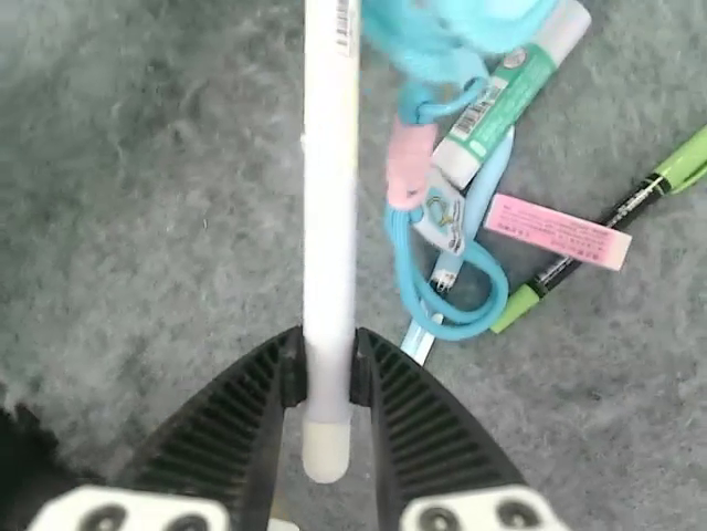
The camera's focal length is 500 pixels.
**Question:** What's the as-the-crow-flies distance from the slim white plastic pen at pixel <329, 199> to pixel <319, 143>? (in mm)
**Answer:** 14 millimetres

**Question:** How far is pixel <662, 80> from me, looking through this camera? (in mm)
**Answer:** 221 millimetres

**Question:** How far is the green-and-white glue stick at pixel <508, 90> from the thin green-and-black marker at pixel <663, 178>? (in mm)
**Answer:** 85 millimetres

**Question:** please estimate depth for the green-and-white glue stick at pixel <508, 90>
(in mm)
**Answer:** 201 millimetres

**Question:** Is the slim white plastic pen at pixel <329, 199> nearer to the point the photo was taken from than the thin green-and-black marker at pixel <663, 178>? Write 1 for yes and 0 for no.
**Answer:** 1

